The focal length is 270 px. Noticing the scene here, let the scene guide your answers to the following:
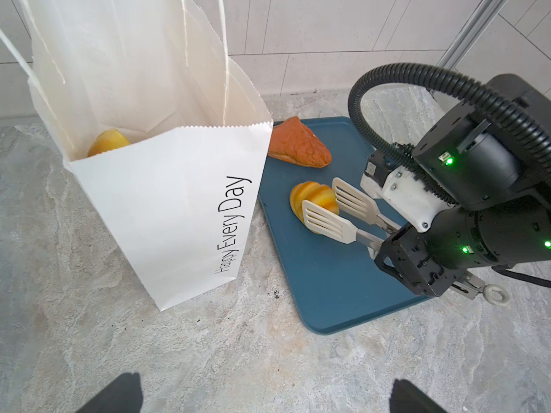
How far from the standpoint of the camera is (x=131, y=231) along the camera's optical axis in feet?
0.606

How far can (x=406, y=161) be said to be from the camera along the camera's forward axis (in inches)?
9.47

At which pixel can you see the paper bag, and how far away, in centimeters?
[165,208], 18.4 centimeters

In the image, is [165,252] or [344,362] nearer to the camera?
[165,252]

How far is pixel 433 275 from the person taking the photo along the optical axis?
273 mm

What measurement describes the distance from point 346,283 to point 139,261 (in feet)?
1.014

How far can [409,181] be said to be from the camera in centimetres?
26.5

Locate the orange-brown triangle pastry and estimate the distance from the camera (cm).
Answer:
[297, 145], 49.4 cm

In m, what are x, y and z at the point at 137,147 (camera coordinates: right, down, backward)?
(-0.070, -0.027, -0.137)

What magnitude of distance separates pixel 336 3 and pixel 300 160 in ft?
0.951

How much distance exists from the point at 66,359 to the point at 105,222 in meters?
0.251

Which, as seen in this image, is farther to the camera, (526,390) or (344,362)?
(526,390)

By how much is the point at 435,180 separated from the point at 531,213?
6.0 cm

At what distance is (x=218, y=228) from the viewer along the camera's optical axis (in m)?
0.245

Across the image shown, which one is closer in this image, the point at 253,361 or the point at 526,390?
the point at 253,361

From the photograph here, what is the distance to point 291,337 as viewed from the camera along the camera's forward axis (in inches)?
14.45

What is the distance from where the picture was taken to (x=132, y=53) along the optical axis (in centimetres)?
28.3

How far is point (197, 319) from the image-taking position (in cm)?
35.2

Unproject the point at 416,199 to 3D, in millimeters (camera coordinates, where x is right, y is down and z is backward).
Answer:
(138, -6, -272)
